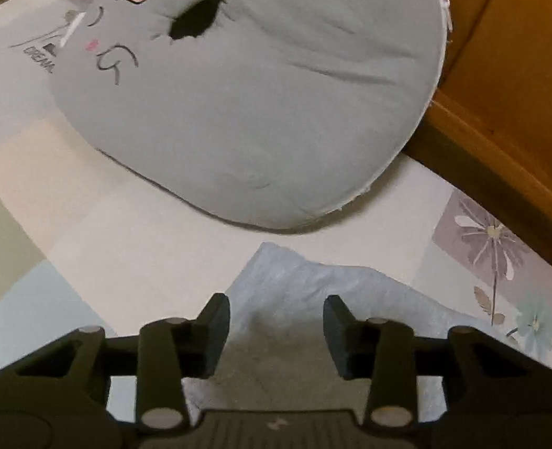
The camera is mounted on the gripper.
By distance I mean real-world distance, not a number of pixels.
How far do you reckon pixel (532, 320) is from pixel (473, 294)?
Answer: 81 mm
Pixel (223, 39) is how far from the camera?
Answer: 296 mm
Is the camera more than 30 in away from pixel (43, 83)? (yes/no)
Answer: no
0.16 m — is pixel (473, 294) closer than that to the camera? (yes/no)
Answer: no
